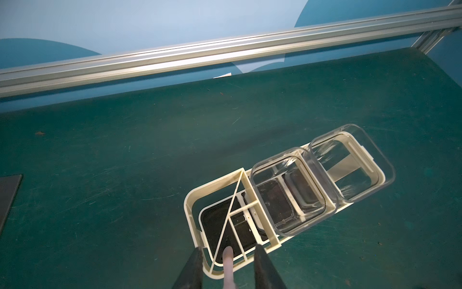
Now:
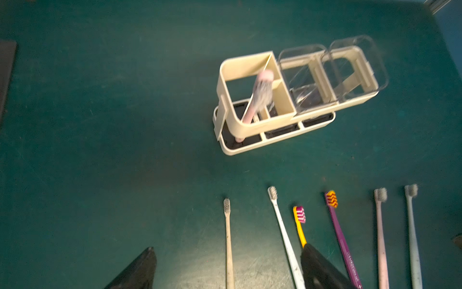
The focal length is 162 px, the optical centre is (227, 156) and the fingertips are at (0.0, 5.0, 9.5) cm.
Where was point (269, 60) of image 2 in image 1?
[242, 176]
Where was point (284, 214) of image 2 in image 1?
out of view
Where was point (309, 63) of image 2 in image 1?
[292, 159]
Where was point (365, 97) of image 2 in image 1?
[371, 189]
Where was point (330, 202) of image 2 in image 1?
out of view
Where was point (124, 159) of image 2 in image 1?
out of view
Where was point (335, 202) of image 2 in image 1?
out of view
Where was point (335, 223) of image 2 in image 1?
out of view
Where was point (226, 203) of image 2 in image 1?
out of view
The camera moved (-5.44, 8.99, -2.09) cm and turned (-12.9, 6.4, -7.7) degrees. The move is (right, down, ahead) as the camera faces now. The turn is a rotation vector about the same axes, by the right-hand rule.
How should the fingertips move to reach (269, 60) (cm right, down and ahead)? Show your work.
Same point in image 1: (242, 176)
Lens distortion: small, but non-square pixels can throw off triangulation
Estimated depth: about 19.6 cm
Right of the camera: about 5.1 cm
Down from the camera: about -11.0 cm
From the fingertips = (right, down, depth) - fingertips = (5.1, -11.0, 19.6) - (0.0, 5.0, 9.5) = (5.1, -16.0, 10.1) cm
Between the fingers? no
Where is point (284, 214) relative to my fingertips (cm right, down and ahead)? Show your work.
Same point in image 1: out of view, so can't triangulate
Estimated depth: about 27.1 cm
Right of the camera: about 9.5 cm
Down from the camera: about 9.0 cm
From the fingertips = (right, down, depth) - fingertips = (9.5, 9.0, 27.1) - (0.0, 5.0, 9.5) = (9.5, 4.0, 17.6) cm
Between the fingers? no
